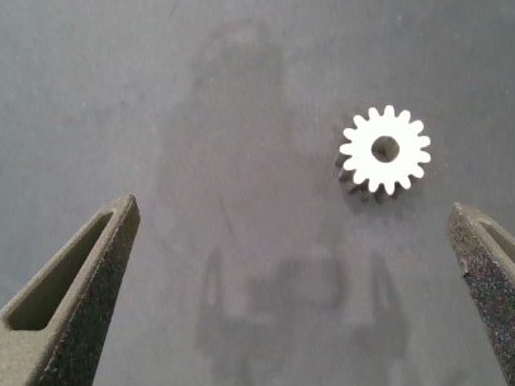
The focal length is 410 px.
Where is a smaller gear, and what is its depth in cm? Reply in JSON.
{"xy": [376, 163], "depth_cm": 23.3}
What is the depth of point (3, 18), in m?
0.290
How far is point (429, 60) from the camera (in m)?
0.265
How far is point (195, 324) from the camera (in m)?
0.266
